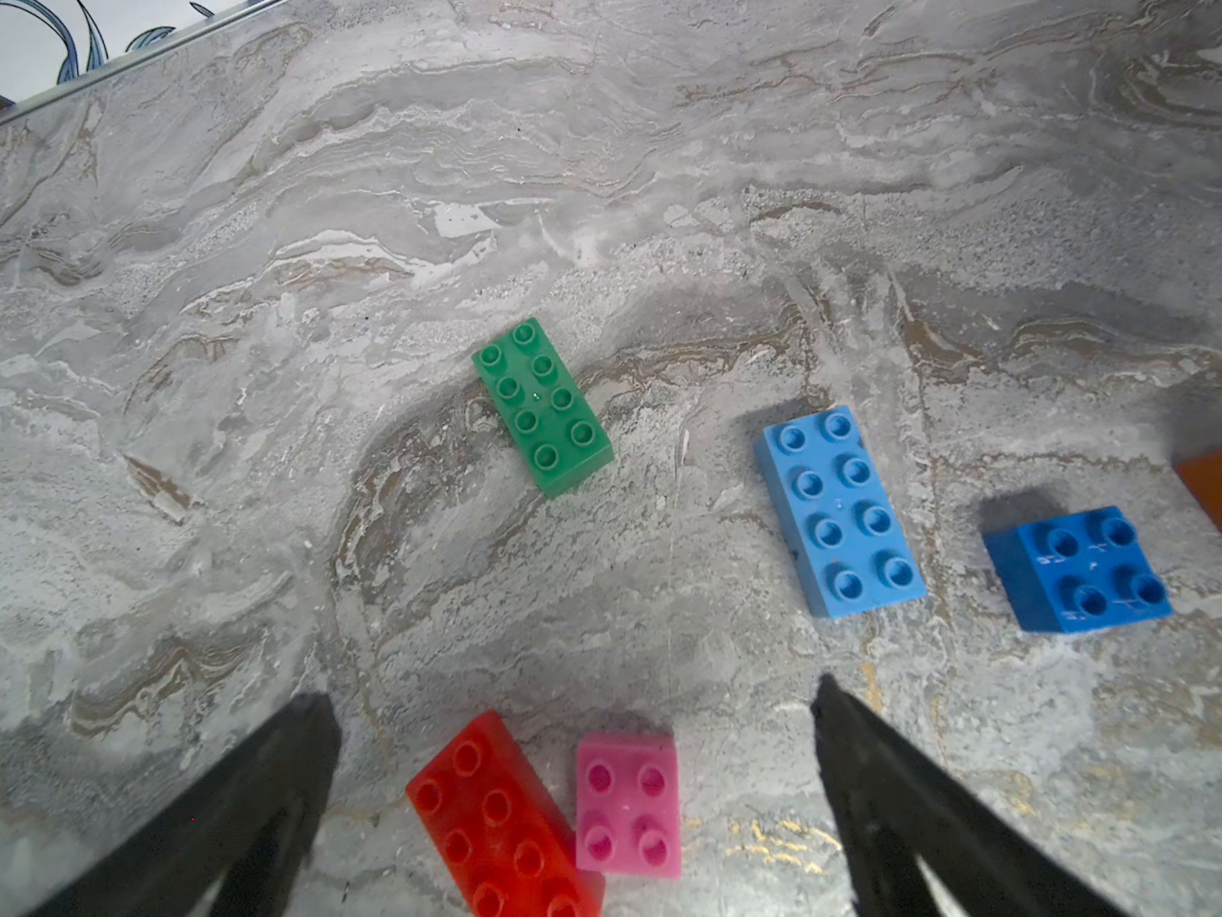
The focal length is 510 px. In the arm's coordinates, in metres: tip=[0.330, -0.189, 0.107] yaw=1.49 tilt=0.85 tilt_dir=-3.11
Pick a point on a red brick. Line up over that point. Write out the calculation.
Red brick: at (500, 818)
Going straight down, the gripper lands at: (611, 686)
Offset right in the picture ≈ -0.034 m
Offset up in the picture ≈ -0.034 m
Picture right, in the arm's axes = (cos(yaw), sin(yaw)) = (cos(1.49), sin(1.49)) = (0.081, 0.997)
Picture up, in the arm's axes = (-sin(yaw), cos(yaw)) = (-0.997, 0.081)
Move = offset right * picture right + offset up * picture up = -0.034 * (0.081, 0.997) + (-0.034) * (-0.997, 0.081) = (0.031, -0.037) m
Target = tip + move = (0.330, -0.189) + (0.031, -0.037) = (0.361, -0.226) m
Distance to move = sqrt(0.031^2 + (-0.037)^2) = 0.048 m
Lined up before moving (within 0.02 m)? 0.048 >= 0.02, so no
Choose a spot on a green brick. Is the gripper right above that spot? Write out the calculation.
Green brick: at (541, 406)
Going straight down, the gripper lands at: (611, 686)
Offset right in the picture ≈ -0.024 m
Offset up in the picture ≈ 0.096 m
Picture right, in the arm's axes = (cos(yaw), sin(yaw)) = (cos(1.49), sin(1.49)) = (0.081, 0.997)
Picture up, in the arm's axes = (-sin(yaw), cos(yaw)) = (-0.997, 0.081)
Move = offset right * picture right + offset up * picture up = -0.024 * (0.081, 0.997) + 0.096 * (-0.997, 0.081) = (-0.098, -0.016) m
Target = tip + move = (0.330, -0.189) + (-0.098, -0.016) = (0.232, -0.205) m
Distance to move = sqrt((-0.098)^2 + (-0.016)^2) = 0.099 m
Lined up (within 0.02 m)? 0.099 >= 0.02, so no
